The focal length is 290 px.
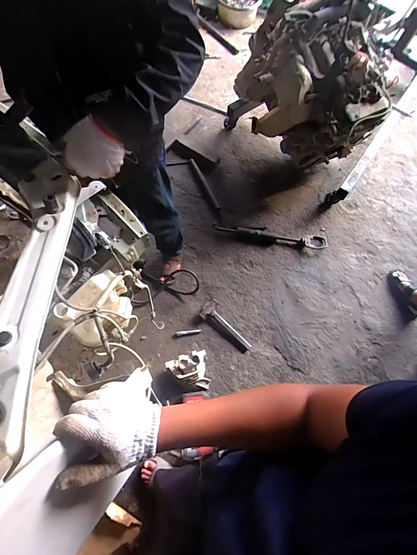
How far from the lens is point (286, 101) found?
1456mm

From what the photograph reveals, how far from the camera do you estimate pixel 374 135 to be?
79.87 inches

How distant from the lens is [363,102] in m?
1.393

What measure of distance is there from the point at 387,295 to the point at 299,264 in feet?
1.603

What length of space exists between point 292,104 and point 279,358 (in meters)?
1.256

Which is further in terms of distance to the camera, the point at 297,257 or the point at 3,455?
the point at 297,257

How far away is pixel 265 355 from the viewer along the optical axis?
143.3 cm

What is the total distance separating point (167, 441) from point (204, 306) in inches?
41.12

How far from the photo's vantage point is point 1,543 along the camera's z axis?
33.4 cm

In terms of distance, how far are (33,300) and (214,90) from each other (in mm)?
2415

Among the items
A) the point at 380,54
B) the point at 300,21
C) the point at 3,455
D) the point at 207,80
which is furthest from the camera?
the point at 207,80

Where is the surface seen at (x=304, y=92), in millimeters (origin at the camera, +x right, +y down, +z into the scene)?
(462, -897, 1414)

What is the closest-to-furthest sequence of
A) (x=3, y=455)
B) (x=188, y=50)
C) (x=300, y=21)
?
(x=3, y=455), (x=188, y=50), (x=300, y=21)

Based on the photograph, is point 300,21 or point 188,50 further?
point 300,21

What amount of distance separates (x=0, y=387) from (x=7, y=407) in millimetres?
27

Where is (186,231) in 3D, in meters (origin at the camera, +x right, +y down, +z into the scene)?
(-0.124, -0.260, 1.668)

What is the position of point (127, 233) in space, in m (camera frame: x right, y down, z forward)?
(-0.235, -0.127, 0.853)

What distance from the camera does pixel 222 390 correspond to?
1.369 meters

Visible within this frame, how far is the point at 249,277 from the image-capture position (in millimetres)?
1581

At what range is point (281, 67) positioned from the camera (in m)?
1.450

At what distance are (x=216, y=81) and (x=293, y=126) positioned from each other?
1139 mm

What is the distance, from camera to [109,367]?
1.371 meters

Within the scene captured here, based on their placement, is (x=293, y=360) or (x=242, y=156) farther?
(x=242, y=156)
